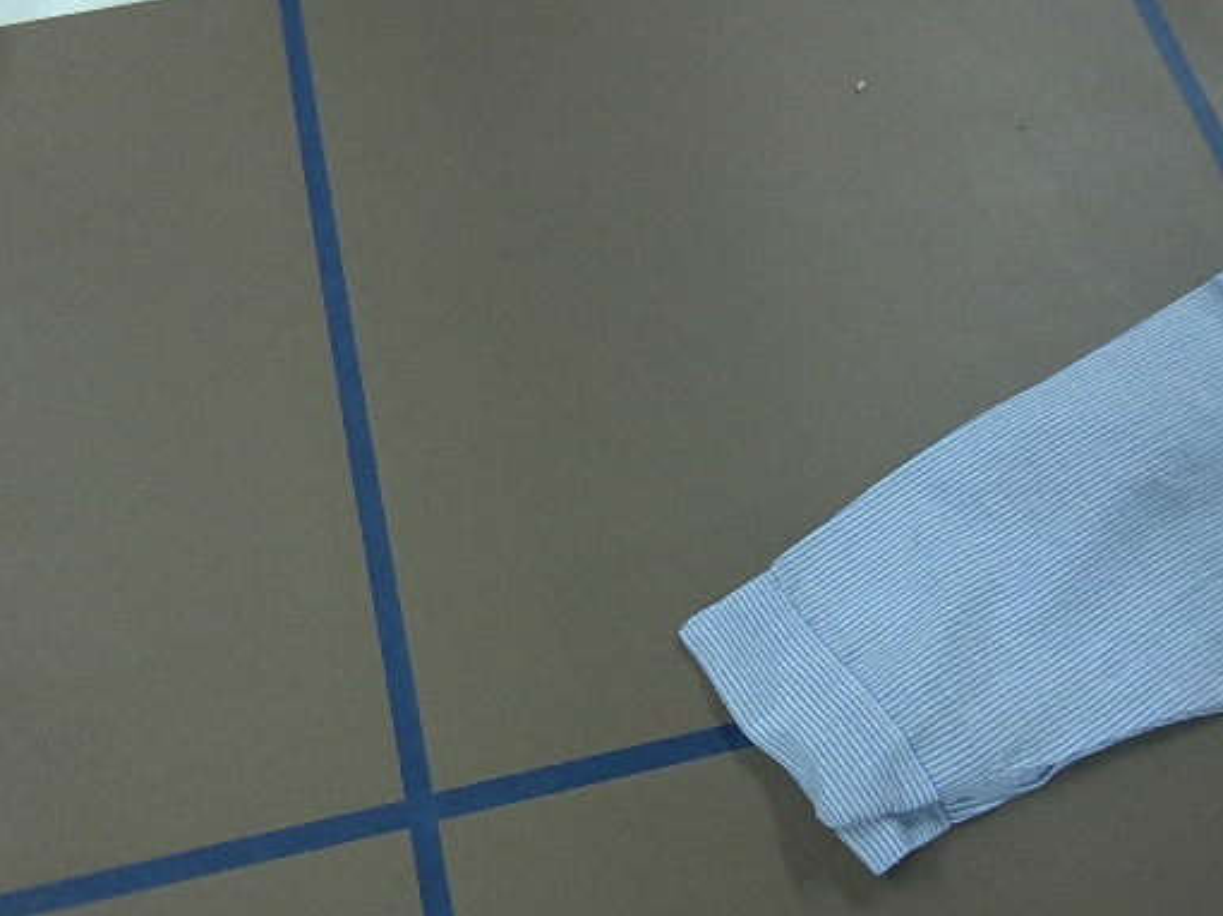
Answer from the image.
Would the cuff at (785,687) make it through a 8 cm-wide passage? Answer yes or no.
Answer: Yes.
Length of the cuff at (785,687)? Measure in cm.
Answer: 11.2 cm.
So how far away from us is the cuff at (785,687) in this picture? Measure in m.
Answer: 0.410 m.
